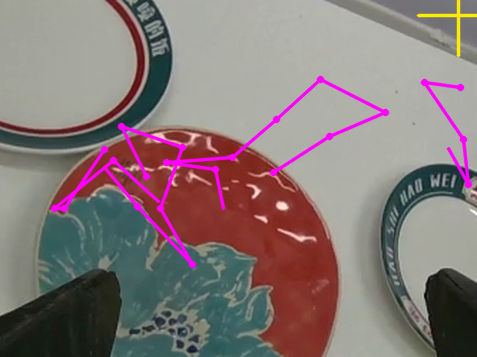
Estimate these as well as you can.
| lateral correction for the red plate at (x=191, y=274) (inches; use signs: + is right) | -2.6 |
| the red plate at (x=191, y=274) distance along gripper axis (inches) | 5.3 |
